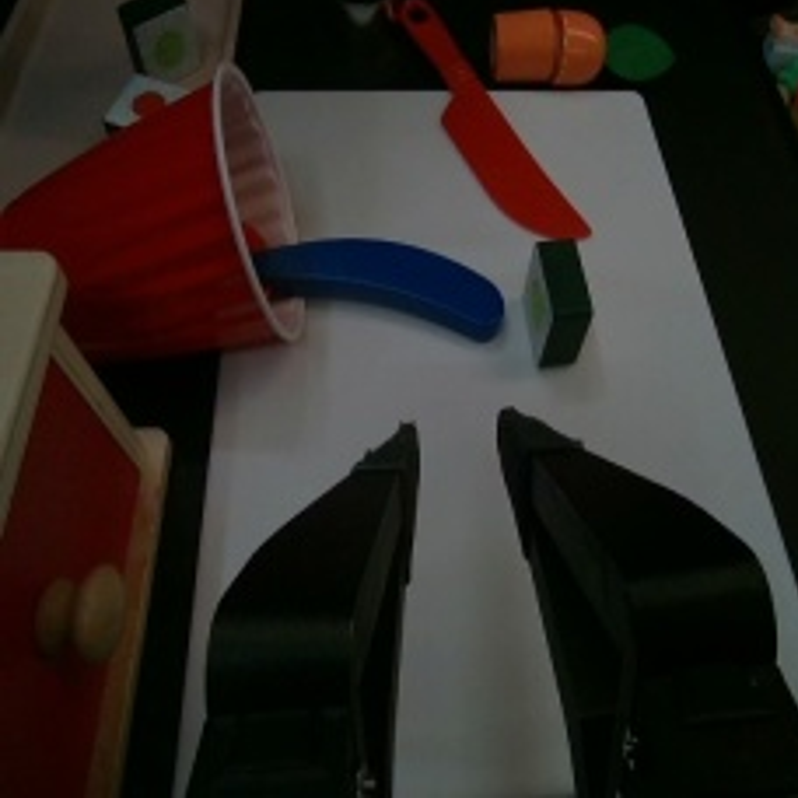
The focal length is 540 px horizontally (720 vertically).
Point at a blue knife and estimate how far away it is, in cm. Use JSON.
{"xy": [379, 278], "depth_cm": 25.2}
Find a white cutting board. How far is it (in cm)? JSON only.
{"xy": [705, 467], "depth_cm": 24.3}
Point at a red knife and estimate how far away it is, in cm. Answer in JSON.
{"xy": [498, 159], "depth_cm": 31.4}
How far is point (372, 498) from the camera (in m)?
0.101
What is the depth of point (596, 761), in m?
0.097
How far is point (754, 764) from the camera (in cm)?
6.3
